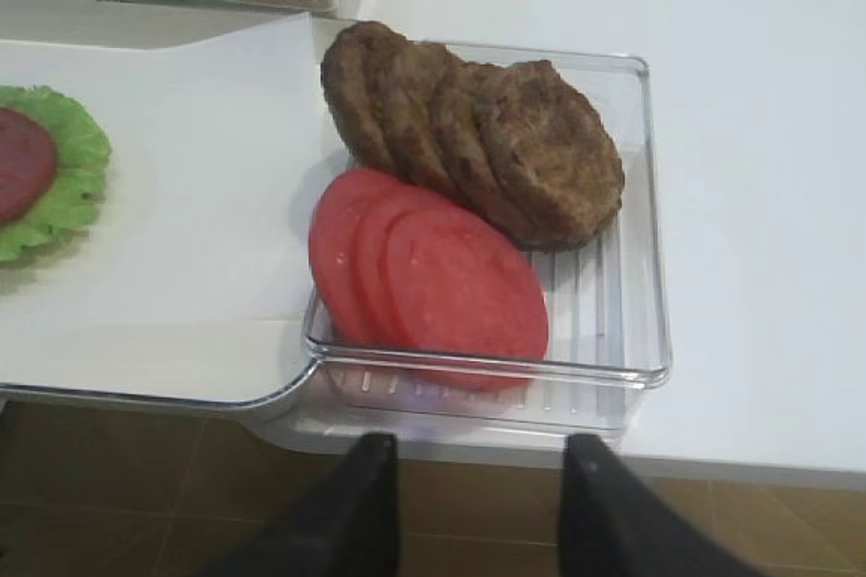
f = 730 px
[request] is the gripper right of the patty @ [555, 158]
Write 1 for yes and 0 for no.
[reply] 0
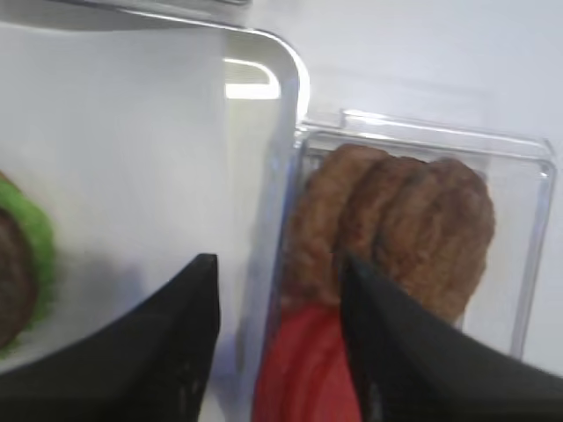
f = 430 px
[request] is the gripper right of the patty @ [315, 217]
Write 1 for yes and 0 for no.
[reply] 0
